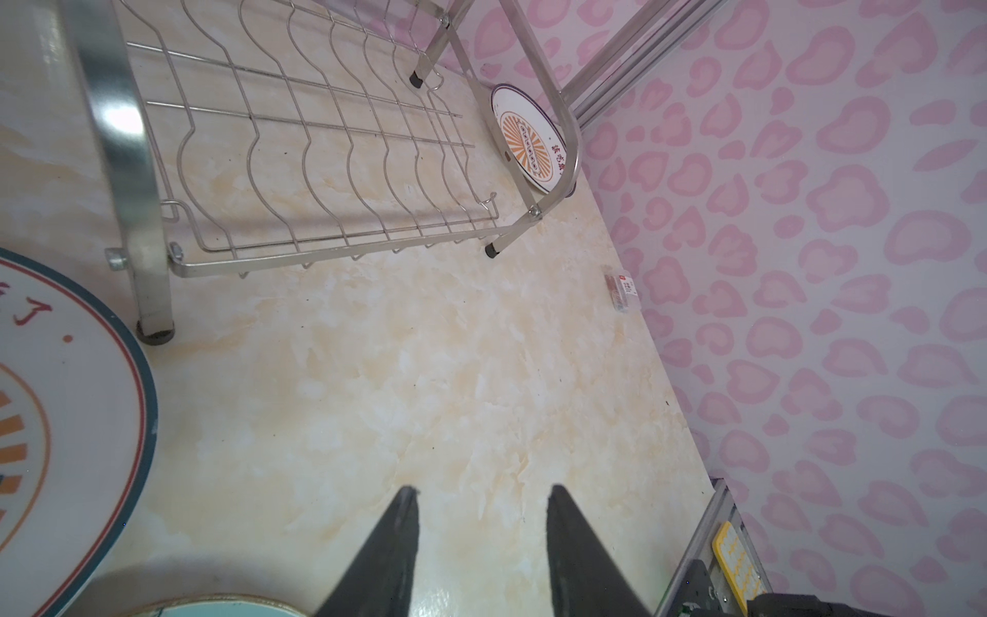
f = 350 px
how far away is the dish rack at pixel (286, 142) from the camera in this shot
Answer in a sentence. In camera coordinates, the dish rack at pixel (286, 142) has a depth of 29.1 cm.
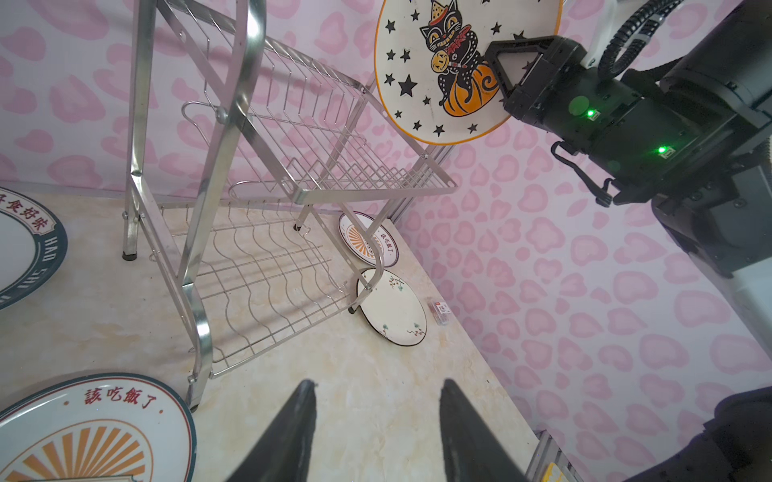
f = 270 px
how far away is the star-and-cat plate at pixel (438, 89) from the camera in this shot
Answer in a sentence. In camera coordinates, the star-and-cat plate at pixel (438, 89) has a depth of 35.3 cm.
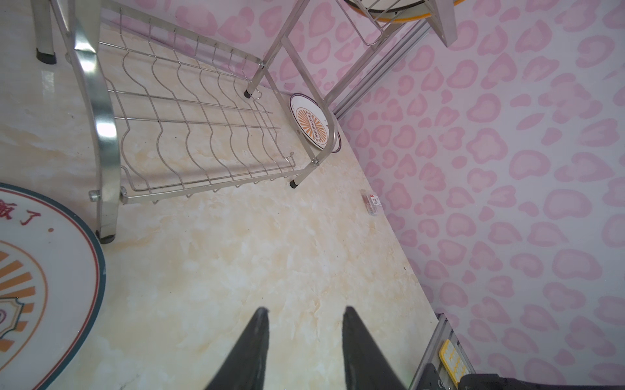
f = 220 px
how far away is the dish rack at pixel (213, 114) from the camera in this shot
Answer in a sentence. In camera coordinates, the dish rack at pixel (213, 114) has a depth of 41.0 cm.
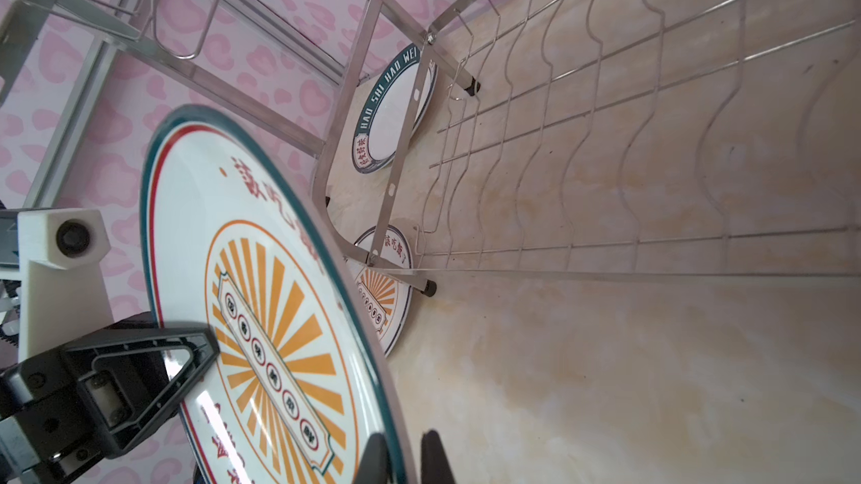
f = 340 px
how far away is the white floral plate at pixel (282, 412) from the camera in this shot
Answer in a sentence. In camera coordinates, the white floral plate at pixel (282, 412) has a depth of 14.8 cm.
